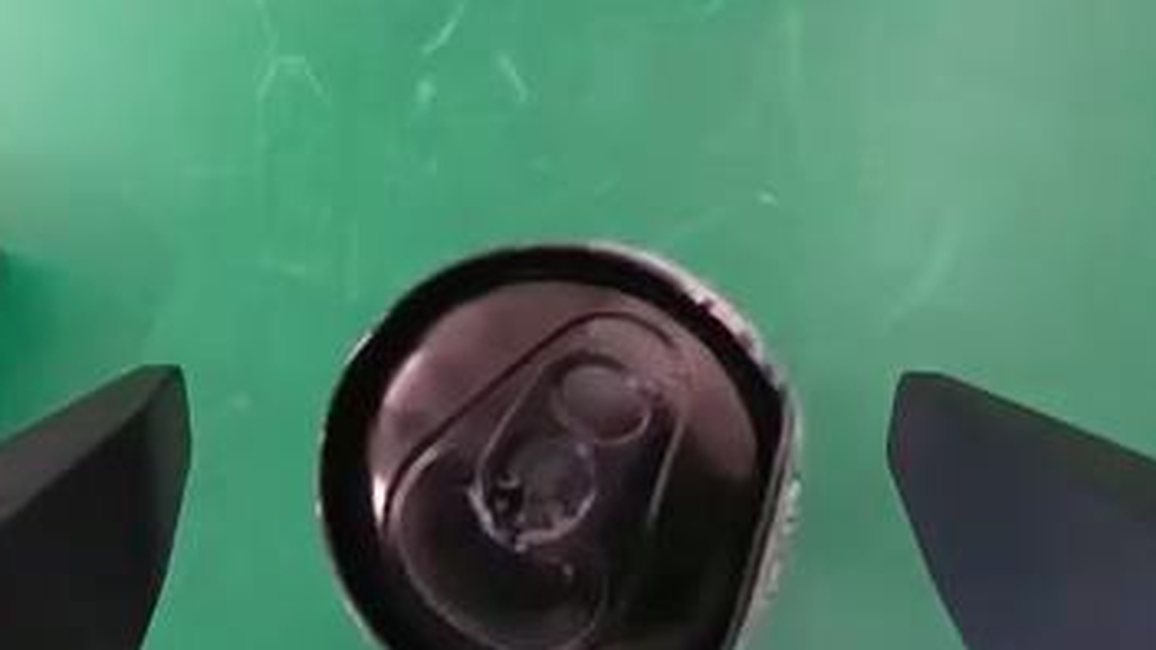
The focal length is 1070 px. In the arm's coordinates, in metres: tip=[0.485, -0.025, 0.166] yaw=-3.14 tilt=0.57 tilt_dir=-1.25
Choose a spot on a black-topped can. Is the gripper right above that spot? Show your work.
Black-topped can: pixel (563, 421)
Spot straight below the gripper: (549, 418)
Error right in the picture ≈ 0.002 m
Error up in the picture ≈ 0.000 m
Picture right, in the arm's axes = (cos(yaw), sin(yaw)) = (cos(-3.14), sin(-3.14)) = (-1.000, -0.002)
Picture up, in the arm's axes = (-sin(yaw), cos(yaw)) = (0.002, -1.000)
Move = error right × picture right + error up × picture up = 0.002 × (-1.000, -0.002) + 0.000 × (0.002, -1.000) = (-0.002, 0.000) m
New position = tip + move = (0.485, -0.025) + (-0.002, 0.000) = (0.483, -0.025) m
Length of the move = √((-0.002)² + 0.000²) = 0.002 m
Lined up (within 0.02 m)? 0.002 < 0.02, so yes
